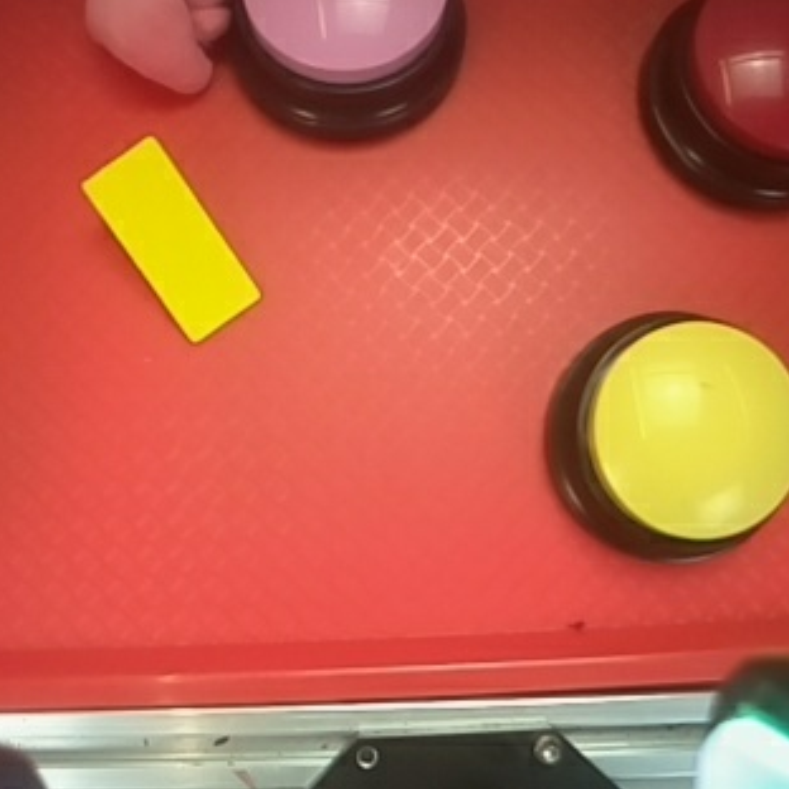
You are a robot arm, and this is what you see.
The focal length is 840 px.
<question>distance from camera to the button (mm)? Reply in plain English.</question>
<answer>The button lies at roughly 261 mm from the camera.</answer>
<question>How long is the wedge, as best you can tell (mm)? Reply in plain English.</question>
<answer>At its longest, the wedge measures roughly 65 mm.</answer>
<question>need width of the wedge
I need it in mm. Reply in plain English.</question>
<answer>The physical width of the wedge comes out to 31 mm.</answer>
